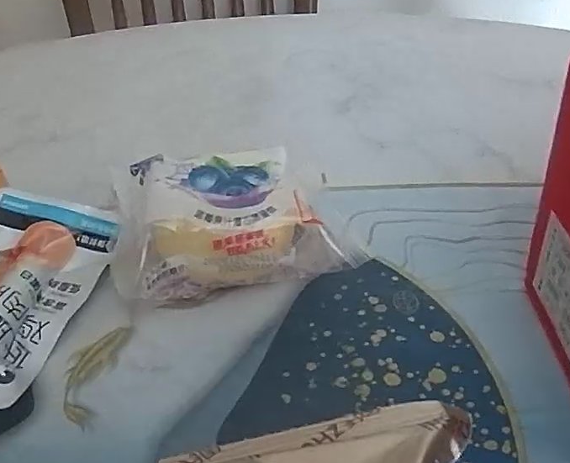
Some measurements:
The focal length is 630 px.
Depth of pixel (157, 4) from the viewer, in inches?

Somewhere near 44 inches.

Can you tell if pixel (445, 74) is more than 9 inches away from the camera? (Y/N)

Y

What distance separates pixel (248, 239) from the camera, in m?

Its depth is about 0.24 meters.

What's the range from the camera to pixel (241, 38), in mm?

Its depth is about 513 millimeters.

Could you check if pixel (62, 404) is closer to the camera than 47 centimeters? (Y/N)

Y

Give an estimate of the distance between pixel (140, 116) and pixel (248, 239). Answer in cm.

20 centimeters

